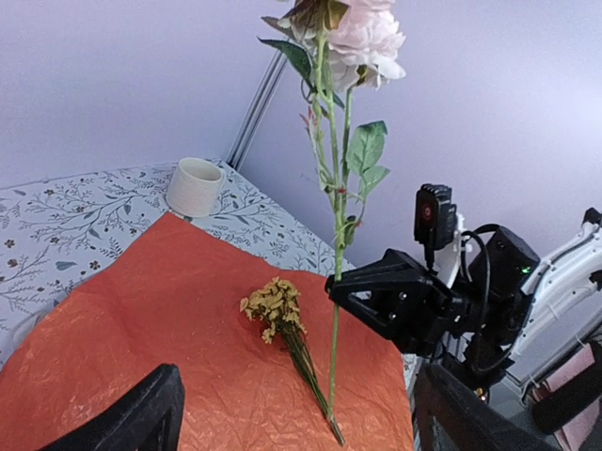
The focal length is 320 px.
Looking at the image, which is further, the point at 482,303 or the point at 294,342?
the point at 294,342

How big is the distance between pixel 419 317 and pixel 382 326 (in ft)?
0.112

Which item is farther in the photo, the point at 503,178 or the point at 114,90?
the point at 503,178

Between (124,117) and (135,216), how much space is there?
0.657 ft

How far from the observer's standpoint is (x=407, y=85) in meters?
0.643

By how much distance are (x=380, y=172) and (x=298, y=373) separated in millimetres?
316

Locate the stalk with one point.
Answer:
(339,235)

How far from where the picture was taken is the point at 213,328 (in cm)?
41.9

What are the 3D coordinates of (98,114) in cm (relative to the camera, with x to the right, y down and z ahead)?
(-36.6, -19.7, 48.6)

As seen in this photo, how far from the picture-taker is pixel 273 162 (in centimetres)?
86.9

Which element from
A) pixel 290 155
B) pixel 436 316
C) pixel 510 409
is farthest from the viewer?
pixel 290 155

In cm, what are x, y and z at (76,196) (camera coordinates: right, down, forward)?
(-39.6, -4.4, 47.8)

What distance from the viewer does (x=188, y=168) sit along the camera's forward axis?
23.88 inches

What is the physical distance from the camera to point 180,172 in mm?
557

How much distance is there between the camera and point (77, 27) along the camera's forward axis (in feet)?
1.145

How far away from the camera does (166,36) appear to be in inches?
19.44

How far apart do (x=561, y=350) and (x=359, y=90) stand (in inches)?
32.13

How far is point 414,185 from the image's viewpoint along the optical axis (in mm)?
688
